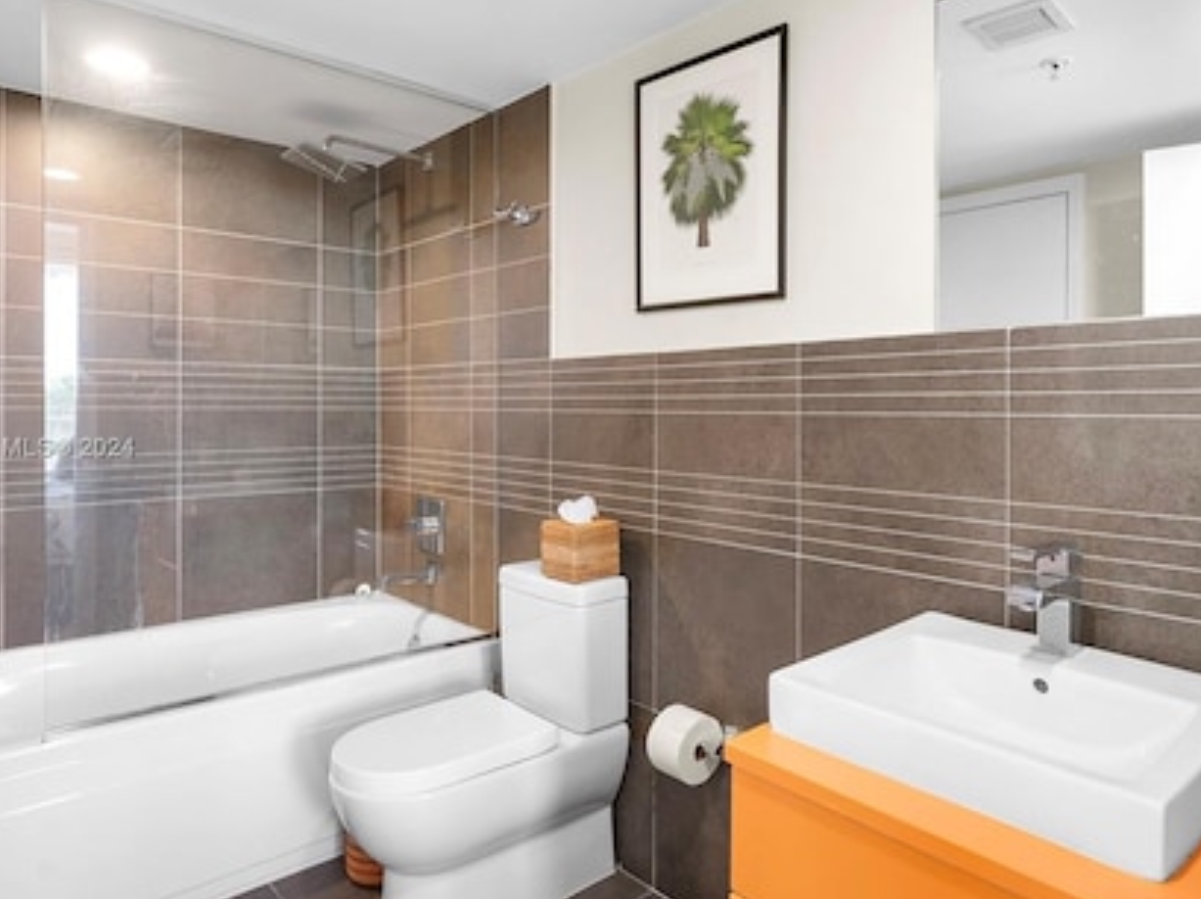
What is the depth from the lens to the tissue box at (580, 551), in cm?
221.7
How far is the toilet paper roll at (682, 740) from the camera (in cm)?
195.2
